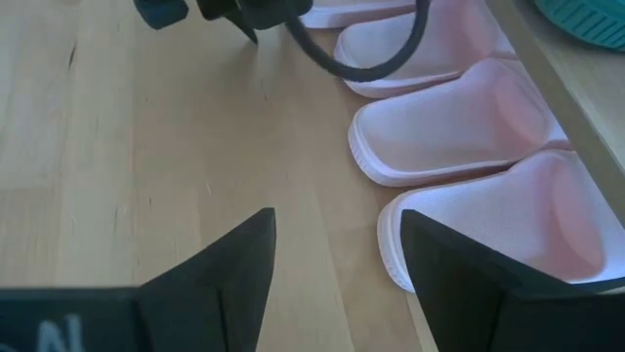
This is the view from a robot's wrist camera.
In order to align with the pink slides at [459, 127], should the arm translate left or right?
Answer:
The pink slides at [459, 127]? right.
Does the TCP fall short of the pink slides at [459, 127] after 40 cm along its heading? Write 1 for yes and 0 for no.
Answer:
0
